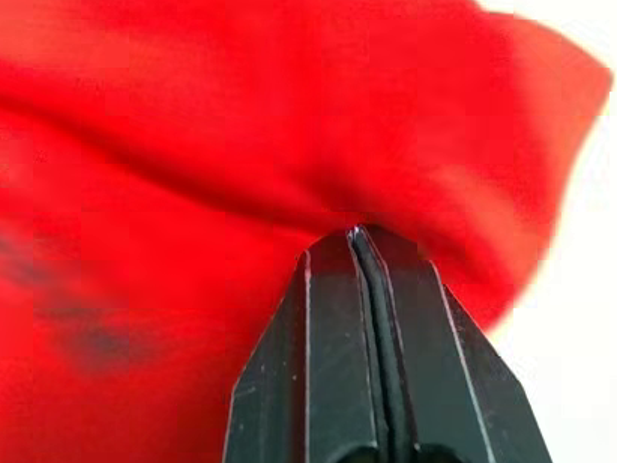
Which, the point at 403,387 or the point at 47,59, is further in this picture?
the point at 47,59

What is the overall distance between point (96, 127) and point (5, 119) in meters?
0.016

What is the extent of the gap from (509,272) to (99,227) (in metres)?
0.066

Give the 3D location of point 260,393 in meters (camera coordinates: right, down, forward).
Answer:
(-0.005, 0.017, 0.063)

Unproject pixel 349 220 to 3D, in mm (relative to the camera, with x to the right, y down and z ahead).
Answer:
(6, -2, 92)

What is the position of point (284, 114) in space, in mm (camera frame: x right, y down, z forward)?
(-4, -19, 96)

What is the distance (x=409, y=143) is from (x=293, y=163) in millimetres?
19

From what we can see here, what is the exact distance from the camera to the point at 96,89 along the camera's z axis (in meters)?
0.099

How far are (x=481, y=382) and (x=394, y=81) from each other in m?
0.049

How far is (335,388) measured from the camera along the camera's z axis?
2.44 inches

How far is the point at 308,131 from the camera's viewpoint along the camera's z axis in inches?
3.74

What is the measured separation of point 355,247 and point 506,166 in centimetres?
2.8

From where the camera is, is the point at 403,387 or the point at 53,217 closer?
the point at 403,387

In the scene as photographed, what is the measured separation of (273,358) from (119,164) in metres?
0.050

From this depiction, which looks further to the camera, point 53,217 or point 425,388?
point 53,217

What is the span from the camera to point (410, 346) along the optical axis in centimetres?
6.6

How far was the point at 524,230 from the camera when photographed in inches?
3.62

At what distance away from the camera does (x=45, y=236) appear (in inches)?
3.77

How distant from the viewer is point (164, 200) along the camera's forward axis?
0.323 feet

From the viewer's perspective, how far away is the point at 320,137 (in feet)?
0.310

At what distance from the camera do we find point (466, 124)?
91mm
